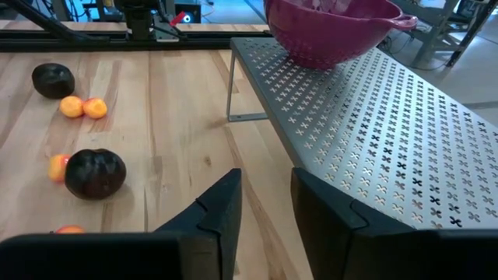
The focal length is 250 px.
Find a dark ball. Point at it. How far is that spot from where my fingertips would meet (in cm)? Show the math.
Where the fingertips would meet: at (271, 182), depth: about 10.9 cm
Dark ball: at (52, 77), depth: about 40.0 cm
Ahead = object depth - fingertip depth = 40.0 - 10.9 = 29.1 cm
Right of the fingertips: about -32.3 cm
Down from the fingertips: about -11.9 cm
Total distance = sqrt(ahead^2 + right^2 + down^2) = sqrt(29.1^2 + (-32.3)^2 + (-11.9)^2) = 45.1 cm
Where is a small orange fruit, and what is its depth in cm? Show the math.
Position in the image: (94, 106)
Opposite edges: (95, 98), (95, 118)
Span in pixels = 118 - 98 = 20 px
Actual span: about 3.2 cm
Depth = focal length * actual span / span in pixels = 250 * 3.2 / 20 = 40.0 cm
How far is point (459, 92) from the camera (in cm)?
251.8
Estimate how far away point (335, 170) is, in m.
0.18
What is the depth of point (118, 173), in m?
0.28
